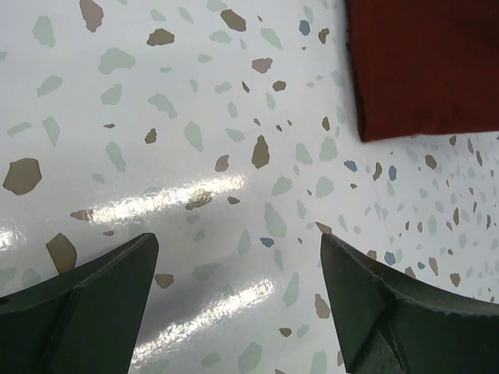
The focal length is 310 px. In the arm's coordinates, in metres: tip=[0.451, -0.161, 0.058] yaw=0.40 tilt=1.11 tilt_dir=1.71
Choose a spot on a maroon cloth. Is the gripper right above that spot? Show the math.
Maroon cloth: at (425, 54)
Where the gripper would land: (205, 242)
Error right in the image ≈ 0.178 m
Error up in the image ≈ 0.161 m
Image right, in the arm's axes = (cos(yaw), sin(yaw)) = (cos(0.40), sin(0.40)) = (0.921, 0.389)
Image up, in the arm's axes = (-sin(yaw), cos(yaw)) = (-0.389, 0.921)
Move = error right × image right + error up × image up = 0.178 × (0.921, 0.389) + 0.161 × (-0.389, 0.921) = (0.101, 0.218) m
New position = tip + move = (0.451, -0.161) + (0.101, 0.218) = (0.552, 0.057) m
Length of the move = √(0.101² + 0.218²) = 0.240 m
Lined up (within 0.02 m)? 0.240 ≥ 0.02, so no
